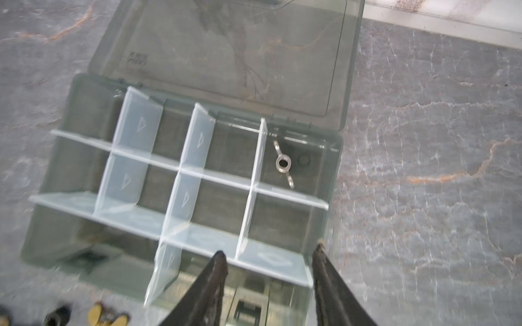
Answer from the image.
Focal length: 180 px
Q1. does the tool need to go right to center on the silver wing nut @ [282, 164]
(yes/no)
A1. Yes

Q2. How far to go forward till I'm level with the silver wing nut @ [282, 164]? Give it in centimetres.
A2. Still 13.1 cm.

